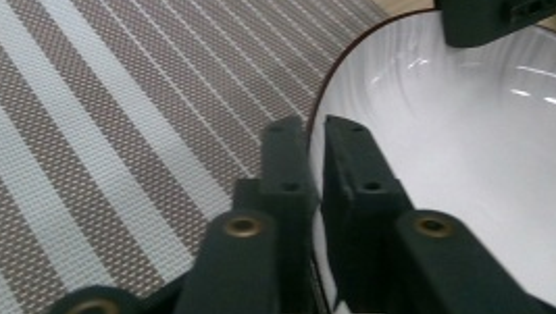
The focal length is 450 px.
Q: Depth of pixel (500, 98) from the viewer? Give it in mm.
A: around 192 millimetres
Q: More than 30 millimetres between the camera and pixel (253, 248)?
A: yes
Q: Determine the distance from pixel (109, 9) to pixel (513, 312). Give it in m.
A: around 0.191 metres
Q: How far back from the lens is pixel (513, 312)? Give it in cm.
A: around 5.2 centimetres
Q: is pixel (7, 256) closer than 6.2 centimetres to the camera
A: no
